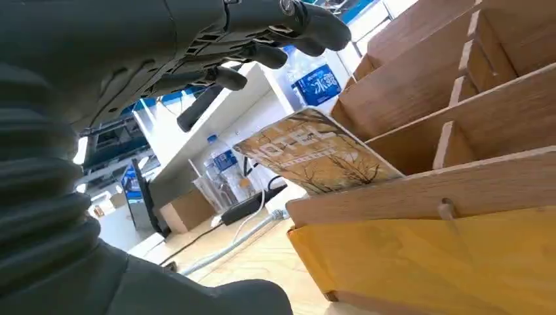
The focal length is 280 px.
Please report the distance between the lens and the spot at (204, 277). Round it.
0.36 m
